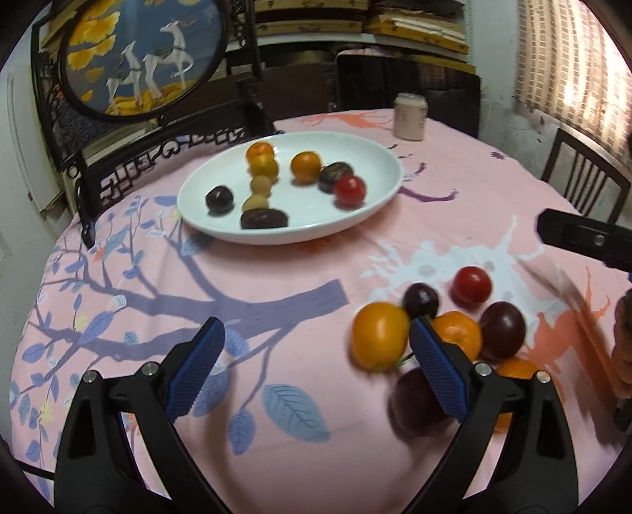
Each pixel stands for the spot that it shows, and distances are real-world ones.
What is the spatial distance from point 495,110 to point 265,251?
1708mm

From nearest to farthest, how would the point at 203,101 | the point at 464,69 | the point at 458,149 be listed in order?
the point at 458,149 → the point at 203,101 → the point at 464,69

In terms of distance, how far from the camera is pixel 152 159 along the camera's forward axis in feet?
1.07

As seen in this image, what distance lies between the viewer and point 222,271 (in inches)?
7.60

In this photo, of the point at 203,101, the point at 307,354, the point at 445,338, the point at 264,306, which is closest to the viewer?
the point at 445,338

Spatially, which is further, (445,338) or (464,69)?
(464,69)

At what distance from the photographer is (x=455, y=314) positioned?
12.5 centimetres

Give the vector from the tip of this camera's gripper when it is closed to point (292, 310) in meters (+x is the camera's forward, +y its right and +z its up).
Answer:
(0.034, -0.016, -0.007)

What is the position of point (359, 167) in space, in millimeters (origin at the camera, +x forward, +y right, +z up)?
(301, 57, 109)

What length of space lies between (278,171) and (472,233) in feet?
0.75

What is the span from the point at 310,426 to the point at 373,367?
0.160ft

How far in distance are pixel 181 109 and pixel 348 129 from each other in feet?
2.88

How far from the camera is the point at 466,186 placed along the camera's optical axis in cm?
27.8

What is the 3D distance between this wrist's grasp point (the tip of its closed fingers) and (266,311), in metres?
0.05

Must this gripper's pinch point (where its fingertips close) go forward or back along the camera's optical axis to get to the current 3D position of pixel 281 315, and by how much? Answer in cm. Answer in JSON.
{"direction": "forward", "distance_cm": 3.2}

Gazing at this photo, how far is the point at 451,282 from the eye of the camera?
172 mm

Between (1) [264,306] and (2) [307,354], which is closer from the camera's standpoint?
(2) [307,354]

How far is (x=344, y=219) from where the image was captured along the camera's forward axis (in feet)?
0.58

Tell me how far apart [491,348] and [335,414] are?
10.1 cm

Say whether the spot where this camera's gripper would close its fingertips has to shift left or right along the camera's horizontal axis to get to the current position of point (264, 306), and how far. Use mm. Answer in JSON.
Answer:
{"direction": "left", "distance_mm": 37}

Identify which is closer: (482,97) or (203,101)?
(203,101)

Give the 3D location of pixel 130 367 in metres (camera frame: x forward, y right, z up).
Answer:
(0.127, -0.140, -0.087)

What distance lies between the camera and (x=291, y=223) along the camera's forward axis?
226mm

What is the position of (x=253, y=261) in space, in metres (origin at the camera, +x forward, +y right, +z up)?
(0.200, -0.053, -0.009)

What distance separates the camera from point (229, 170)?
0.31 metres

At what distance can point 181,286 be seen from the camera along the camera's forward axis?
18.2 cm

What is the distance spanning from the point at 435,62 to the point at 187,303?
1.53 meters
